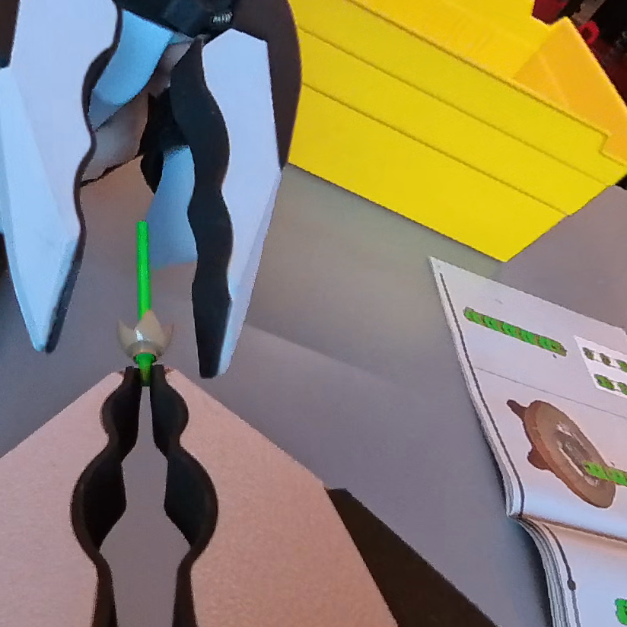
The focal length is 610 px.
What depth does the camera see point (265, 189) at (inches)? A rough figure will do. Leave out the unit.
7
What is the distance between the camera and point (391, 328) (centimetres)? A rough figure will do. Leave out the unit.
38
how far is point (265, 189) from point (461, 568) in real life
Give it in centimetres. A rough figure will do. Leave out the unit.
20
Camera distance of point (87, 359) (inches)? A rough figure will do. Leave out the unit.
10
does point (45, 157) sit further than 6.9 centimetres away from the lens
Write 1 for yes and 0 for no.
1
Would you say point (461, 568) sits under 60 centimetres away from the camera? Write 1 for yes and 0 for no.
1
